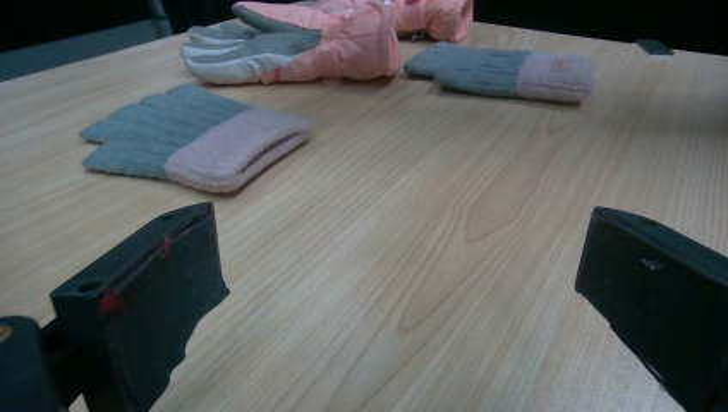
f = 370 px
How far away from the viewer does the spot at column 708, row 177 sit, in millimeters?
That's 211 mm.
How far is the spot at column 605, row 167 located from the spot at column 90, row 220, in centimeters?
Roughly 29.5 cm in a straight line.
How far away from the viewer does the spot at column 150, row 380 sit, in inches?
Approximately 2.7 in.
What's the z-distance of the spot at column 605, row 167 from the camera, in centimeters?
Estimated at 22.2 cm.
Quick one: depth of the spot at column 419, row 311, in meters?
That's 0.149 m.
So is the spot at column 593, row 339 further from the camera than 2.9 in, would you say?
Yes
